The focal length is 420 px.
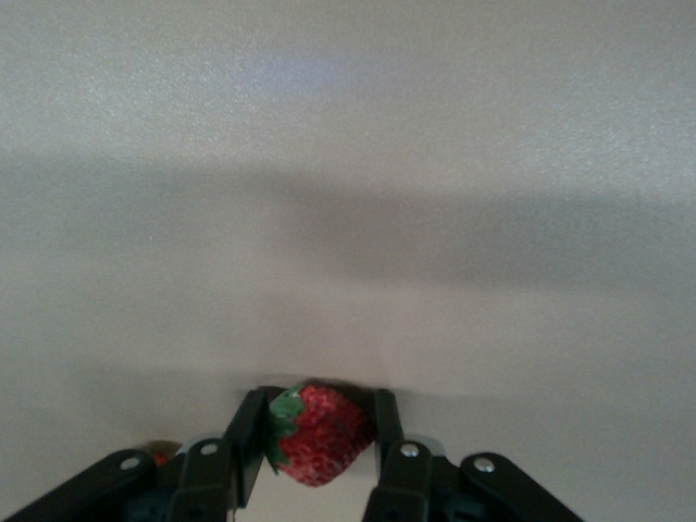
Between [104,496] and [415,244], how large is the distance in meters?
0.11

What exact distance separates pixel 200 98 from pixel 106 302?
7.9cm

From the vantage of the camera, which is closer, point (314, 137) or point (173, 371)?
point (314, 137)

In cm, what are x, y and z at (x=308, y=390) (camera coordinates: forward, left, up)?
(14.7, 1.5, -4.5)

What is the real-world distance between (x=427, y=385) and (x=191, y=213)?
0.334 feet

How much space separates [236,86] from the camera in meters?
0.13

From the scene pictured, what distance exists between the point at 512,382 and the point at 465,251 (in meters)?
0.05

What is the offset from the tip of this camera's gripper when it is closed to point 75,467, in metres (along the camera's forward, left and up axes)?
(0.001, 0.098, -0.021)

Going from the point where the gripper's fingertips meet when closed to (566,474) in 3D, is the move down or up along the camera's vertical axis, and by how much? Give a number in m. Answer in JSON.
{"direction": "down", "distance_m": 0.020}

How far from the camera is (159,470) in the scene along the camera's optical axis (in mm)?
112

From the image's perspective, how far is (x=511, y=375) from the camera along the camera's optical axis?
0.15m

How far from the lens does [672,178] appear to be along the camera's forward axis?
0.433 ft

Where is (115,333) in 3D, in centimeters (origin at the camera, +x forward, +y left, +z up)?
(15.1, 8.5, -2.6)

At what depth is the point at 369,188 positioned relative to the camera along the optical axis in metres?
0.14

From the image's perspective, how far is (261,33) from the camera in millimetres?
127

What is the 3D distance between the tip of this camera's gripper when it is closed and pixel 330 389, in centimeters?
2.1

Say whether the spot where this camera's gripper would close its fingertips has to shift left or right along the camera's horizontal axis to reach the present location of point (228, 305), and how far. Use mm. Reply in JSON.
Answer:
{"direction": "left", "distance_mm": 32}

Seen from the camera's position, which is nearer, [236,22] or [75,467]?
[236,22]

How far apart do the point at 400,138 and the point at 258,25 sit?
0.06m

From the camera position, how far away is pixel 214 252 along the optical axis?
0.470 ft

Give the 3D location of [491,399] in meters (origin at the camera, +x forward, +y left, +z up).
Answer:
(0.152, -0.051, -0.050)

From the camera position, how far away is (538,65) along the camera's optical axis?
0.13m

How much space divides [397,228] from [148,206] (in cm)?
8.3

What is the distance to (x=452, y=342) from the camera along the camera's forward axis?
0.15m

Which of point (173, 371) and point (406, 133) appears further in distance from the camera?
point (173, 371)
